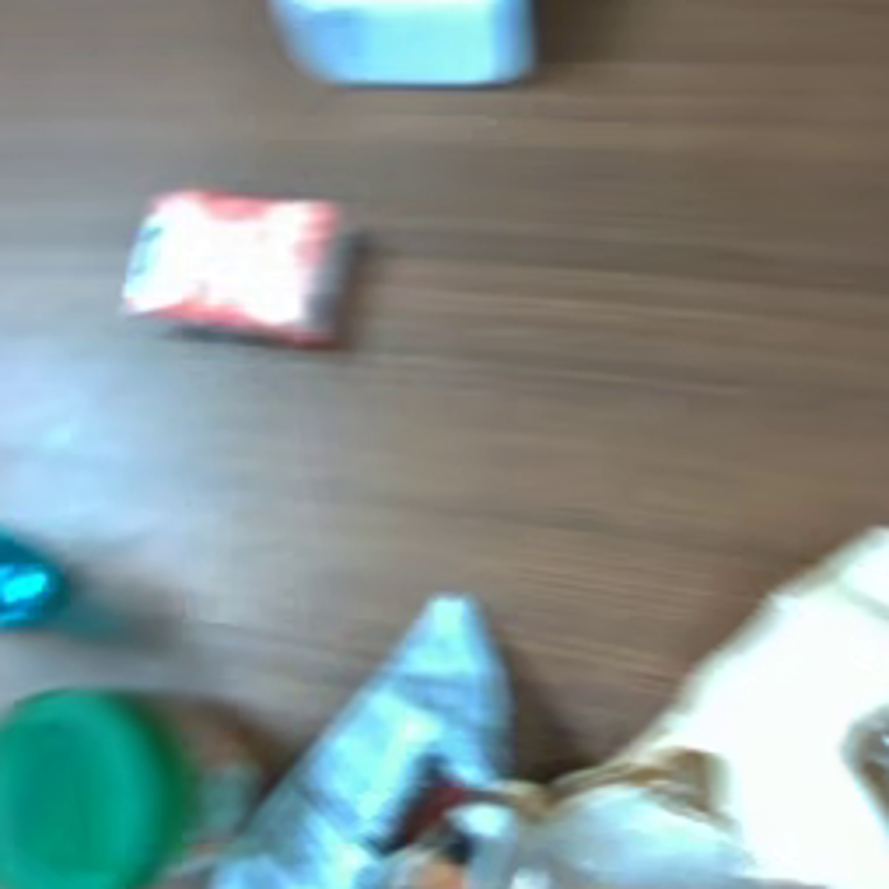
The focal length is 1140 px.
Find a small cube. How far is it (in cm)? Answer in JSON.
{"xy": [239, 253], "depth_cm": 44.6}
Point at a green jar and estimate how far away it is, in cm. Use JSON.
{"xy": [113, 775], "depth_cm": 33.8}
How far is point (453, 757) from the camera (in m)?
0.359
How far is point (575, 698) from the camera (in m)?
0.391
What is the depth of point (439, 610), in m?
0.411
